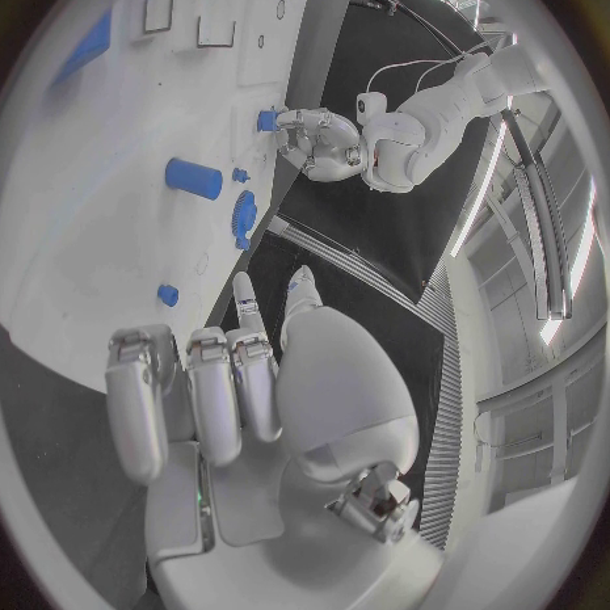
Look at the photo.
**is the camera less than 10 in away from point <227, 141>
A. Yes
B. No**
A. Yes

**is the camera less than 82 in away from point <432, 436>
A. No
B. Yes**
B. Yes

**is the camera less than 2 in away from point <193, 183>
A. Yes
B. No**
B. No

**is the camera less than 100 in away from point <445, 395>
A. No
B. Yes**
B. Yes

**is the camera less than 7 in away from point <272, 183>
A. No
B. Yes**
A. No

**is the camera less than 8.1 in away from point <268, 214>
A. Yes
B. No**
B. No

